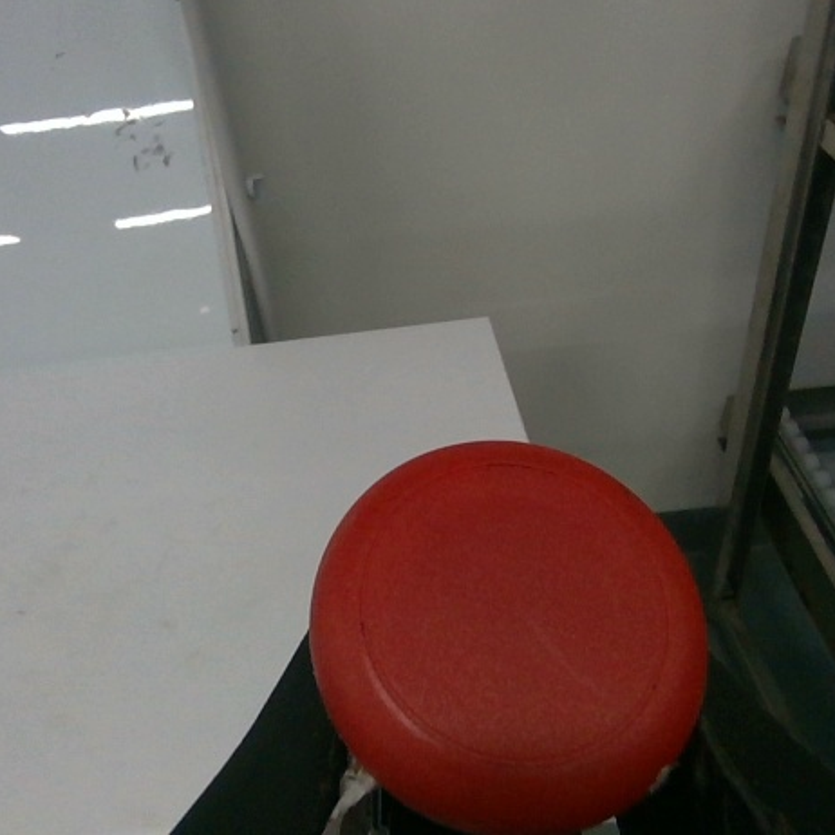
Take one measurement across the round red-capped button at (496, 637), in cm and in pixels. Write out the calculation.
Actual span ≈ 3.6 cm
Endpoints: (308, 637), (707, 637)
Apparent span = 707 − 308 = 399 px
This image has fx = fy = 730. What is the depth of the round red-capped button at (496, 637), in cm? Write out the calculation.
Depth = focal length × actual span / apparent span = 730 × 3.6 / 399 = 6.6 cm
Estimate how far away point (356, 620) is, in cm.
6.4
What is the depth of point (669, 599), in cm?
6.6
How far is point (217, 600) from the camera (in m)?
0.459
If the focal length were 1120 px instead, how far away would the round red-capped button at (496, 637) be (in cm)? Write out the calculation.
Depth = focal length × actual span / apparent span = 1120 × 3.6 / 399 = 10.1 cm
